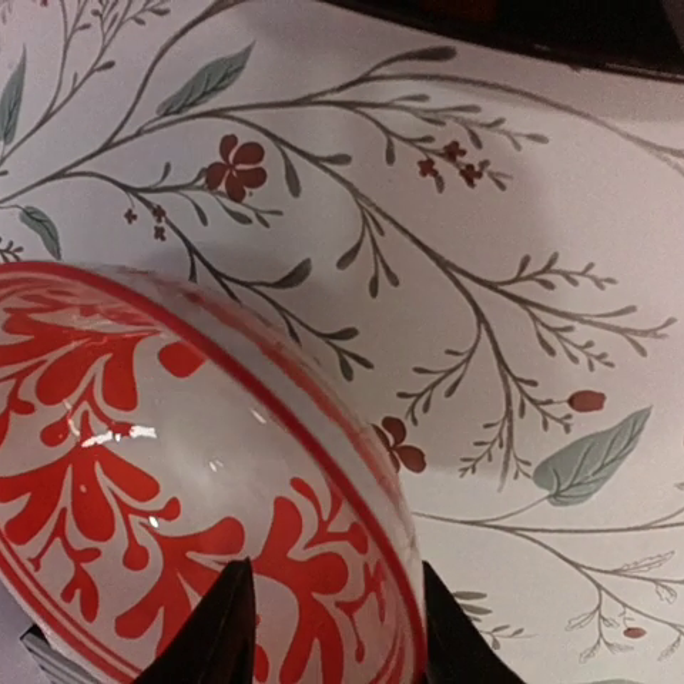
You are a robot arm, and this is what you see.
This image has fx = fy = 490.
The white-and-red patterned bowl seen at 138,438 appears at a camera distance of 11.9 cm.
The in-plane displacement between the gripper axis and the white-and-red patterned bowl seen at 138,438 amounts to 4.9 cm to the left and 1.2 cm up.
